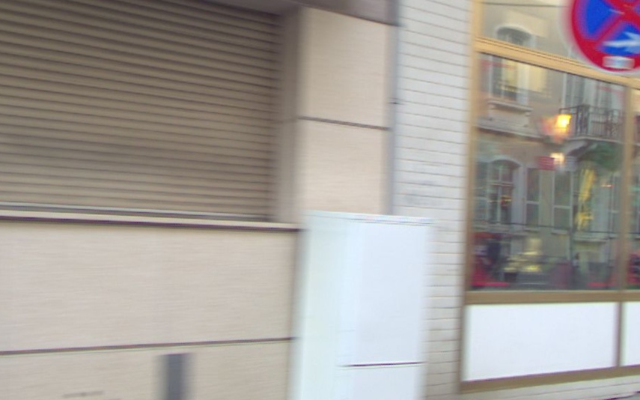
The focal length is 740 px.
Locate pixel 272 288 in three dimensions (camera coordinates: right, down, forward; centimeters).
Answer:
(-30, 54, 461)

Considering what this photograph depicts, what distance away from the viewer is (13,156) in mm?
3908

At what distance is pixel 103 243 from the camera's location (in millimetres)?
3906

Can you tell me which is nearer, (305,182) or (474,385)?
(305,182)

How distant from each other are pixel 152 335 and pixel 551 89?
4549 mm

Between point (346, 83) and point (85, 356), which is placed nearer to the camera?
point (85, 356)

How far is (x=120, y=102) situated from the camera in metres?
4.25

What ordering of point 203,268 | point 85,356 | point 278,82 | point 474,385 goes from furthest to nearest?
point 474,385, point 278,82, point 203,268, point 85,356

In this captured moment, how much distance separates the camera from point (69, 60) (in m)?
4.09

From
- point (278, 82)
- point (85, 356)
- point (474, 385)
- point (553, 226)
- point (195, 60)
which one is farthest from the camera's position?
point (553, 226)

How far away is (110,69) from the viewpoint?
167 inches

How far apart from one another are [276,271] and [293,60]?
4.28ft

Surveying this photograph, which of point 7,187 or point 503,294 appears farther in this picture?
point 503,294

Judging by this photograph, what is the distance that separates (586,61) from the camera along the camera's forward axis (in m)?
3.90

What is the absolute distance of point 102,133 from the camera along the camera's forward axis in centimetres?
420

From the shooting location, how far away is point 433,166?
5633 millimetres

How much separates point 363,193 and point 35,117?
7.10 ft

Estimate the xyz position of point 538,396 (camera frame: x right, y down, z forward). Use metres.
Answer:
(1.81, 1.58, 6.32)

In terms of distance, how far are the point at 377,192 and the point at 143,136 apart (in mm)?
1661

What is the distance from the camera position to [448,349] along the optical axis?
5.71 m

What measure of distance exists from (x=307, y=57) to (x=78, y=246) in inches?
74.2

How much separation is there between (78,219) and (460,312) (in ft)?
10.3

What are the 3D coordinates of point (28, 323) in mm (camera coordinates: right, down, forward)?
(-1497, 604, 3623)
